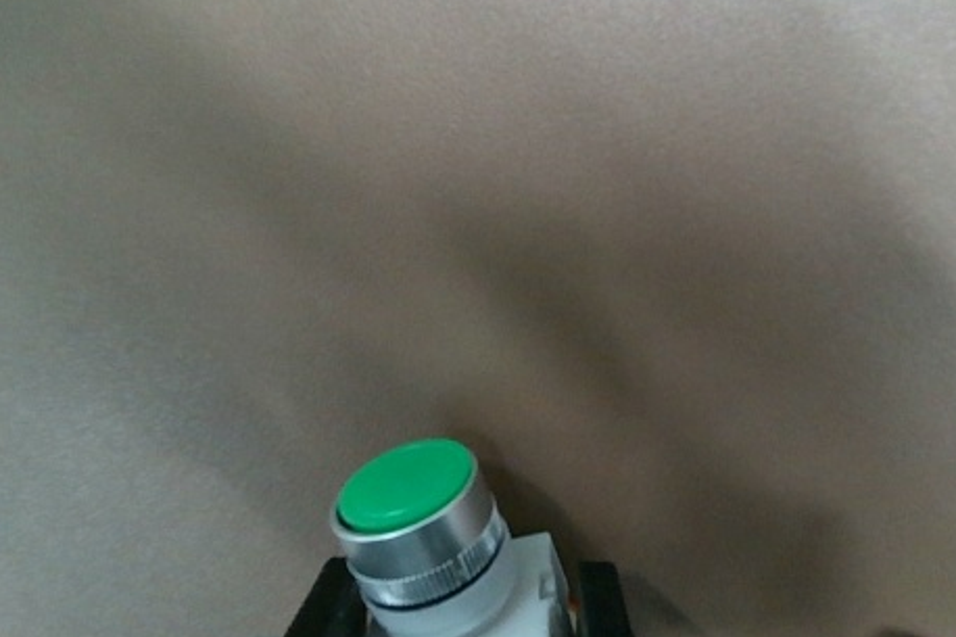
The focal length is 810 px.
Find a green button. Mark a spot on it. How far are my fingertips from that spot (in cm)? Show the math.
Where the fingertips would meet: pixel (469, 605), depth ~ 16.4 cm
Green button: pixel (410, 483), depth ~ 13.4 cm
Ahead = object depth - fingertip depth = 13.4 - 16.4 = -3.0 cm
Right of the fingertips ~ -0.8 cm
Down from the fingertips ~ -3.2 cm
Total distance = sqrt(ahead**2 + right**2 + down**2) = sqrt((-3.0)**2 + (-0.8)**2 + (-3.2)**2) = 4.5 cm
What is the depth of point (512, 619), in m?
0.135
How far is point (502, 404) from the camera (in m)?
0.154
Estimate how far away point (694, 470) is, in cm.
15.2
